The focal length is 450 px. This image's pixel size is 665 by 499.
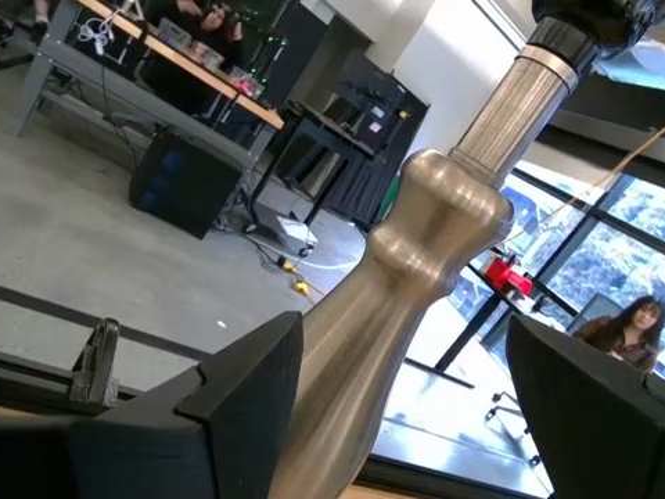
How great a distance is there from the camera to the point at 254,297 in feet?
8.106

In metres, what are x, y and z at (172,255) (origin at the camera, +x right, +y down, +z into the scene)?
(-0.810, 0.033, 2.337)

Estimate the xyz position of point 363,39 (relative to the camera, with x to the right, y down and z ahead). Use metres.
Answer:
(0.285, -1.893, 4.041)

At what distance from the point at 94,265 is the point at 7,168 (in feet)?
2.355

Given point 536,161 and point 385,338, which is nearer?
point 385,338

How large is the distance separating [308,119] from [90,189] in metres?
1.495

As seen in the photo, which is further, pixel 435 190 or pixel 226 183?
pixel 226 183

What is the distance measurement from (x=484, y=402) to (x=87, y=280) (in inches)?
101.62

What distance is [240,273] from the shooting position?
2.598 m

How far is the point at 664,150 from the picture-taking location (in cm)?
325.6

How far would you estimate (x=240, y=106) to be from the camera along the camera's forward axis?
8.850 ft

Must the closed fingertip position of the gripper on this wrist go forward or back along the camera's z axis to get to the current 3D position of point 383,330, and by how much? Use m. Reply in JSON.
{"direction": "forward", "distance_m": 0.034}

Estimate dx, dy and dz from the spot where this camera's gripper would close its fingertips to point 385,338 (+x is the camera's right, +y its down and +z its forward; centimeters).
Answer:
(0.0, 0.9, 3.4)

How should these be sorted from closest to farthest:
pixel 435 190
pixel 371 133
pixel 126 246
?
pixel 435 190 < pixel 126 246 < pixel 371 133

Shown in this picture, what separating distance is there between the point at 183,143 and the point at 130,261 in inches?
29.49

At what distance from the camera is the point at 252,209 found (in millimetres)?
3191

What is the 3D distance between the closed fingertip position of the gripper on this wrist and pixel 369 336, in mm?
35

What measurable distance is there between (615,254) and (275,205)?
2830mm

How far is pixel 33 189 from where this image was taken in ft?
6.988

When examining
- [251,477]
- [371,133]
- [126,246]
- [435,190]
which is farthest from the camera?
[371,133]

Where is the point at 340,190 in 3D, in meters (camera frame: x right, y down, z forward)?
(0.074, -0.527, 4.043)

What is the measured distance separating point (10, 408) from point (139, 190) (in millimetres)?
2480

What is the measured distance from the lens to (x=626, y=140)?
349.5cm

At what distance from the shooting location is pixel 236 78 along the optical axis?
274.8cm

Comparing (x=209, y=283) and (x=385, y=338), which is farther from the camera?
(x=209, y=283)

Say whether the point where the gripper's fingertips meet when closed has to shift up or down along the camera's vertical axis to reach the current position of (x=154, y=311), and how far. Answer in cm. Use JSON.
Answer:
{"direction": "down", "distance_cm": 23.2}

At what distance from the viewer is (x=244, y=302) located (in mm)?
2352
